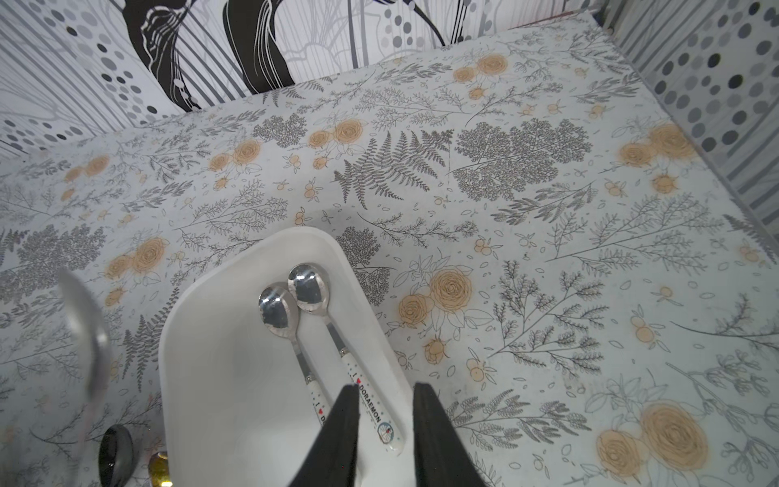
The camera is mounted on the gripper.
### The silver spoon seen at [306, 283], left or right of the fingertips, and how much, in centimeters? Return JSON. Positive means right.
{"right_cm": -7.9}

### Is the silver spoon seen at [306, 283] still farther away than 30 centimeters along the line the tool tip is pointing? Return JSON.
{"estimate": false}

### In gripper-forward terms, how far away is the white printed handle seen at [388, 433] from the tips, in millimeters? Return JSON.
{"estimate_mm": 67}

